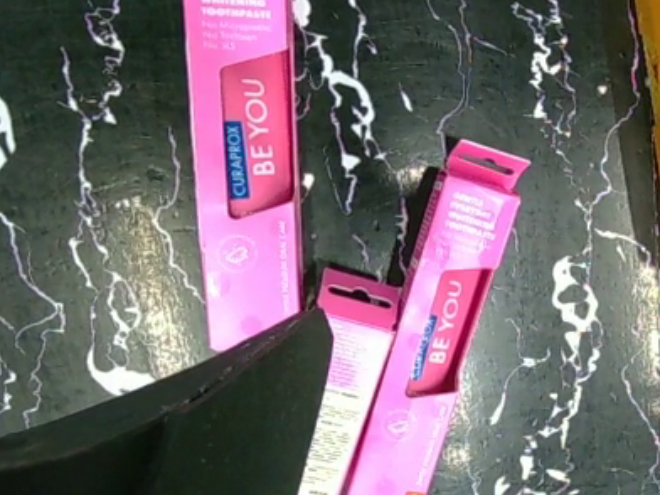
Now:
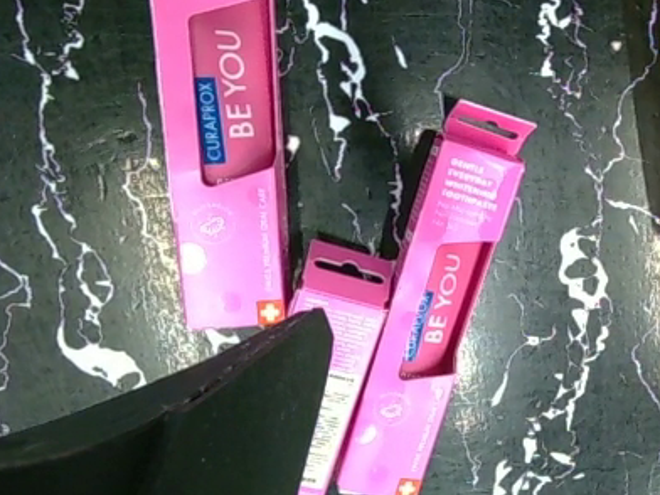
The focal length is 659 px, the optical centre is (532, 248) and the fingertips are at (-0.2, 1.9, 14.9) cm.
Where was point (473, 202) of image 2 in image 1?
[474, 233]
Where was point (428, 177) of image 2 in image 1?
[432, 210]
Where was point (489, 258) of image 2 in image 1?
[488, 284]
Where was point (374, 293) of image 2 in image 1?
[382, 317]
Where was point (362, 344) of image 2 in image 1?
[372, 364]
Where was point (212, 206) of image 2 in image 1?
[237, 237]
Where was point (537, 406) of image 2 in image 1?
[534, 424]
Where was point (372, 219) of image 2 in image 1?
[380, 249]
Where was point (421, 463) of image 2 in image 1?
[426, 478]
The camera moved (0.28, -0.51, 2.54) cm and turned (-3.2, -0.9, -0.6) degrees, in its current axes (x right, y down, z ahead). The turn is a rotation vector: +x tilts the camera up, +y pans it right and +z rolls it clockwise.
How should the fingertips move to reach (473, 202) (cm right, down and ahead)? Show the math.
In image 1: (474, 233)
Lens distortion: small, but the parallax is too slight for a reliable depth
Depth ~ 27.7 cm
Right of the camera = (x - centre x) * depth / focal length = (473 - 532) * 27.7 / 659 = -2.5 cm
Down from the camera = (y - centre y) * depth / focal length = (202 - 248) * 27.7 / 659 = -1.9 cm
Offset = (right, down, depth) - fingertips = (-2.5, -1.9, 27.7) - (-0.2, 1.9, 14.9) = (-2.3, -3.8, 12.8) cm
Is that point where the fingertips would close? no
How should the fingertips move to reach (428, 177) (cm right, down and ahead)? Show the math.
In image 1: (432, 210)
Lens distortion: small
Without the rotation = (432, 210) rotated by (3.2, 0.9, 0.6) degrees = (443, 172)
Disparity in x = 443 - 428 = 15 px
Pixels from centre = 443 - 532 = -89 px
Depth = (focal length * move right - pixels from centre * move ahead) / disparity = (659 * 0.28 - (-89) * 2.54) / 15 = (184.52 - (-226.06)) / 15 = 410.58 / 15 = 27.4 cm
Right of the camera = (x - centre x) * depth / focal length = (428 - 532) * 27.4 / 659 = -4.3 cm
Down from the camera = (y - centre y) * depth / focal length = (177 - 248) * 27.4 / 659 = -3.0 cm
Offset = (right, down, depth) - fingertips = (-4.3, -3.0, 27.4) - (-0.2, 1.9, 14.9) = (-4.1, -4.9, 12.5) cm
Is that point where the fingertips would close? no
